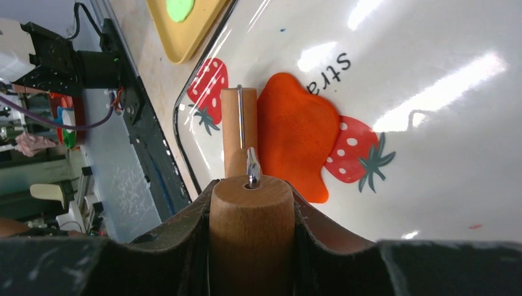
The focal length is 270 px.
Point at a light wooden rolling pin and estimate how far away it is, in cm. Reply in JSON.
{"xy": [252, 218], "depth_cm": 8.2}
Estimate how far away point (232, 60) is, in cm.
25.7
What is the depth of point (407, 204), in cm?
16.3
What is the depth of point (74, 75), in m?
0.401
